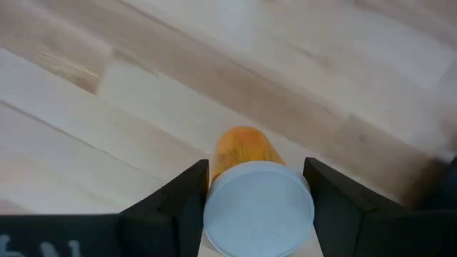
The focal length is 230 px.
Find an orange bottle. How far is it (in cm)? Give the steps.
Pixel: (253, 193)
Endpoints: (208, 191), (309, 191)
Apparent span = 309 - 208 = 101 px
Actual span ≈ 3.6 cm
Depth = focal length × actual span / apparent span = 230 × 3.6 / 101 = 8.2 cm
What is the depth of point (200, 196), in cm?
8.8
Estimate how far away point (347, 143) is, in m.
0.190
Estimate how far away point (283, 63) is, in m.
0.177
